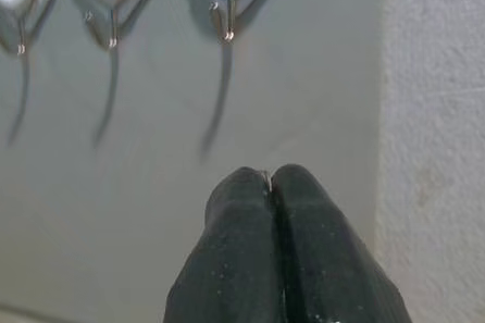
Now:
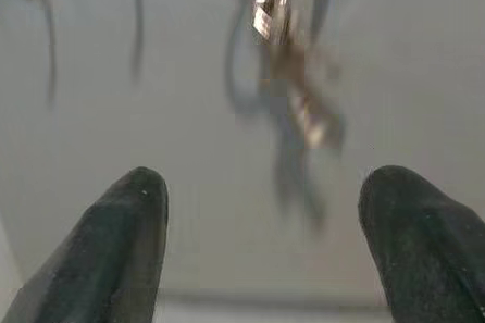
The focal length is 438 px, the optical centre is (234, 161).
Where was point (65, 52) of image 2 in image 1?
[37, 107]
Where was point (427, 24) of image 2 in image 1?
[331, 178]
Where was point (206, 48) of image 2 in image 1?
[164, 143]
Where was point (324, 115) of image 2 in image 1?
hidden
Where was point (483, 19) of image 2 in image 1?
[367, 186]
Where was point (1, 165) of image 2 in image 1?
out of view
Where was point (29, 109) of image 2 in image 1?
out of view
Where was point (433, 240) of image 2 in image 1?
on the gripper
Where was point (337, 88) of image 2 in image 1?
hidden
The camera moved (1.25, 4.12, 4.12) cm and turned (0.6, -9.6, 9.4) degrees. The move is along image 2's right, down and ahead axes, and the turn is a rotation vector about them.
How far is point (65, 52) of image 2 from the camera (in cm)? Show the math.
Match in image 1: (37, 107)
Lens distortion: small
Corrected for the turn = (37, 107) rotated by (-0.6, 9.6, -9.4) degrees = (114, 140)
Disparity in y = 140 - 52 = 88 px
Pixels from centre = 140 - 161 = -21 px
Depth = (focal length * move down - pixels from centre * move ahead) / disparity = (438 * 4.12 - (-21) * 4.12) / 88 = (1804.56 - (-86.52)) / 88 = 1891.08 / 88 = 21.5 cm
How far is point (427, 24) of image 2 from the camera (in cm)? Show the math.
Match in image 1: (331, 178)
Lens distortion: small
Corrected for the turn = (331, 178) rotated by (-0.6, 9.6, -9.4) degrees = (413, 160)
Disparity in y = 160 - 24 = 136 px
Pixels from centre = 160 - 161 = -1 px
Depth = (focal length * move down - pixels from centre * move ahead) / disparity = (438 * 4.12 - (-1) * 4.12) / 136 = (1804.56 - (-4.12)) / 136 = 1808.68 / 136 = 13.3 cm
